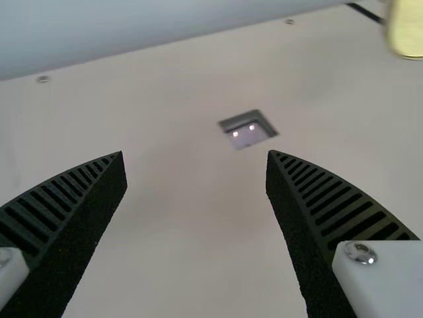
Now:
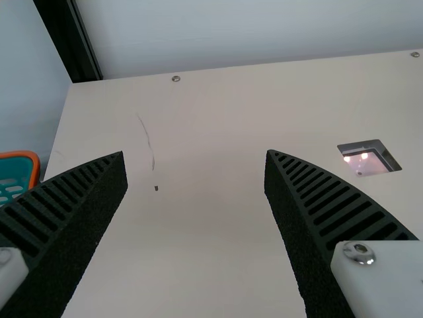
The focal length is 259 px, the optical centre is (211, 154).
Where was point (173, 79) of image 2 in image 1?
[39, 81]
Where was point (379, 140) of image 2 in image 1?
[257, 110]
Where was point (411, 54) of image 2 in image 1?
[286, 22]
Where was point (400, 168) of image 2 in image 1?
[276, 133]
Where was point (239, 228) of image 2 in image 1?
[119, 232]
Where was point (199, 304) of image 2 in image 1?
out of view
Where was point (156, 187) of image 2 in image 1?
hidden
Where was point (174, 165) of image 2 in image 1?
[43, 179]
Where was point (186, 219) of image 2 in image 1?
hidden
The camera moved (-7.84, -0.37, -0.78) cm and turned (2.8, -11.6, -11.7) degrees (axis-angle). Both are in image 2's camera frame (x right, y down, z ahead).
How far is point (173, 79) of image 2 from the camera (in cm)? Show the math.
In image 1: (39, 81)
Lens distortion: small
With the camera's turn undone = (39, 81) rotated by (-2.8, 11.6, 11.7) degrees = (122, 76)
Disparity in x = 122 - 173 = -51 px
Pixels from centre = 122 - 211 = -89 px
Depth = (focal length × move right - pixels from centre × move ahead) / disparity = (259 × (-7.84) - (-89) × (-0.78)) / (-51) = (-2030.56 - 69.42) / (-51) = -2099.98 / (-51) = 41.2 cm
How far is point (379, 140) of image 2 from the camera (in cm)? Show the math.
In image 1: (257, 110)
Lens distortion: small
With the camera's turn undone = (257, 110) rotated by (-2.8, 11.6, 11.7) degrees = (320, 137)
Disparity in x = 320 - 379 = -59 px
Pixels from centre = 320 - 211 = 109 px
Depth = (focal length × move right - pixels from centre × move ahead) / disparity = (259 × (-7.84) - 109 × (-0.78)) / (-59) = (-2030.56 - (-85.02)) / (-59) = -1945.54 / (-59) = 33.0 cm
